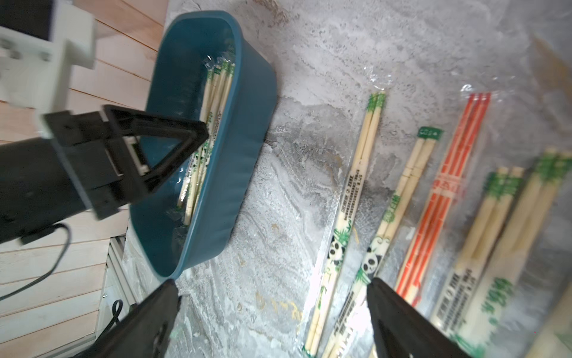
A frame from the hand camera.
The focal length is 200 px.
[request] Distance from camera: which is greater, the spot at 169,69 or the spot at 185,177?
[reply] the spot at 185,177
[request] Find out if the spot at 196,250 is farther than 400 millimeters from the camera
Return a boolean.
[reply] false
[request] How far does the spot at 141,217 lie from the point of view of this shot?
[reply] approx. 259 millimeters
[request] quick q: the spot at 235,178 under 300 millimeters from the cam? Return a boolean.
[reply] true
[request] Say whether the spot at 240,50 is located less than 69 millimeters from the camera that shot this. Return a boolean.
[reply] false
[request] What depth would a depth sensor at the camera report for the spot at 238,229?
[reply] approx. 228 millimeters
